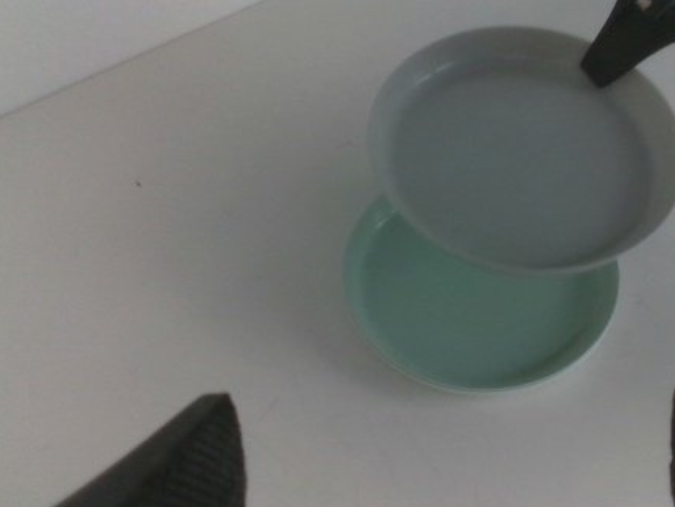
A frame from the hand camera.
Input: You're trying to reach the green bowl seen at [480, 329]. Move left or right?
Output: right
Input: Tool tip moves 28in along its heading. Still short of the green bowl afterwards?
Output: no
